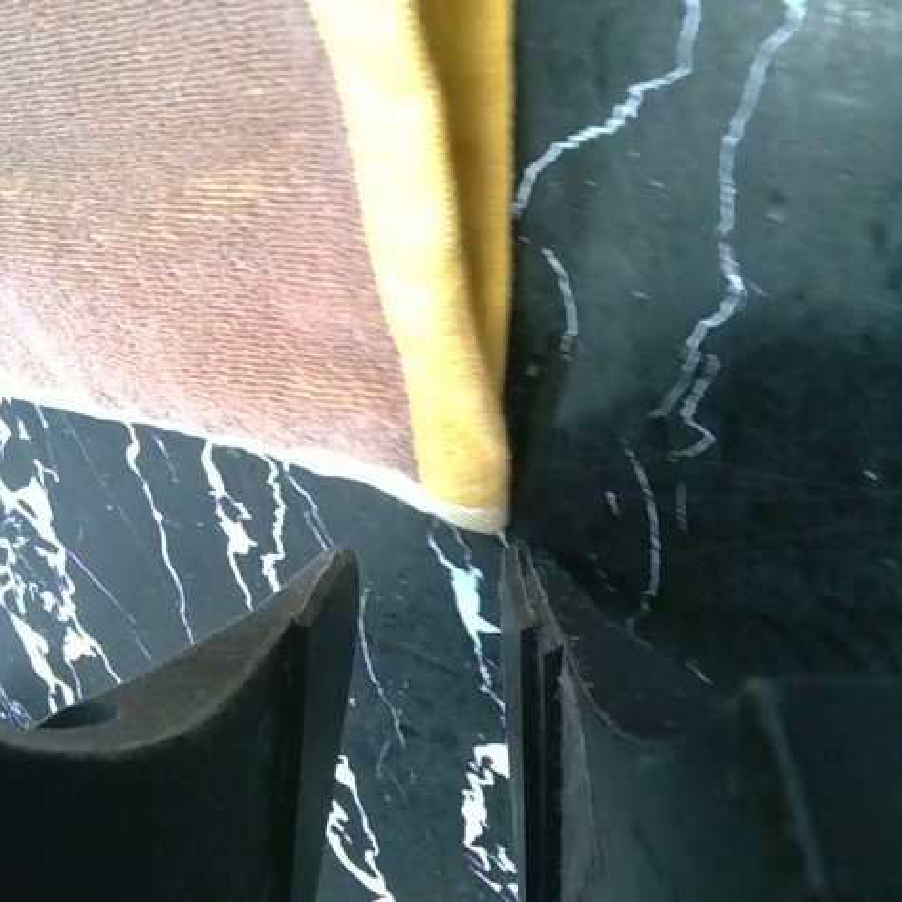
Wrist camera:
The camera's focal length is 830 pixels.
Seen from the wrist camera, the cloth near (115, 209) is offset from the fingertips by 6.1 cm to the left.
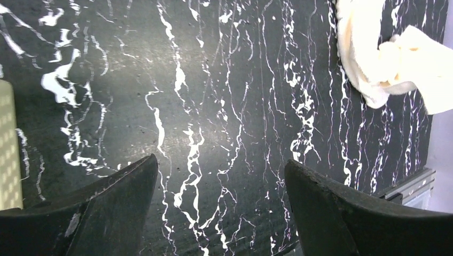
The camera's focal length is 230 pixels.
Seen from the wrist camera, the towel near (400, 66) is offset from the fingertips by 31.3 cm to the right.
